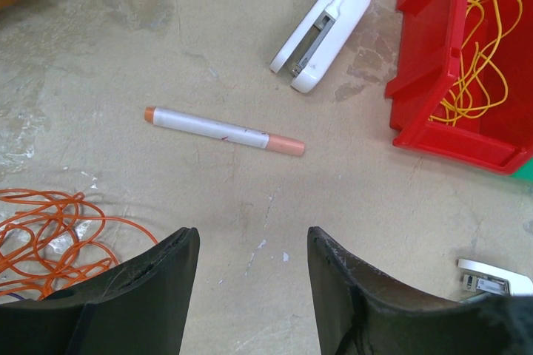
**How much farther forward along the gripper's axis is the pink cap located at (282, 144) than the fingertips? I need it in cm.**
10.8

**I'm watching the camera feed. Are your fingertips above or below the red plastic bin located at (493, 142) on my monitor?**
below

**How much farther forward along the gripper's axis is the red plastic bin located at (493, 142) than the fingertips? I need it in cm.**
11.7

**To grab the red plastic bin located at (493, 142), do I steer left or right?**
right

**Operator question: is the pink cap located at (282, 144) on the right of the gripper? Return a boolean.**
true

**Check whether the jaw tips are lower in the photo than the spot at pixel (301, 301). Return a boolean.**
false

